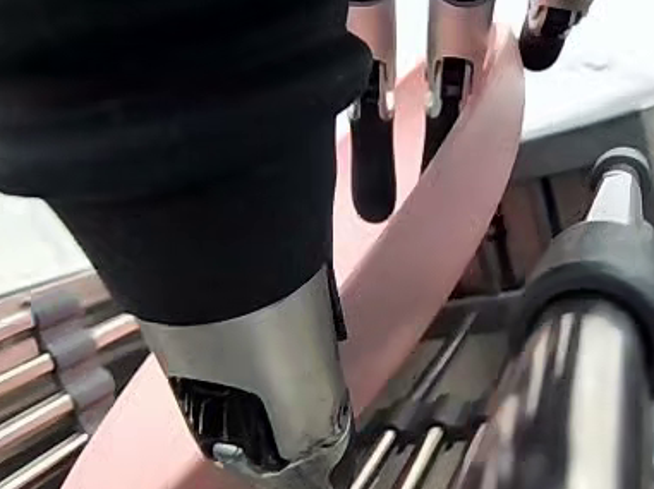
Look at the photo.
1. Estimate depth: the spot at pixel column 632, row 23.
31.1 cm.
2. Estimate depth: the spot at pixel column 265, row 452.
8.2 cm.
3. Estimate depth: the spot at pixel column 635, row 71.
31.5 cm.
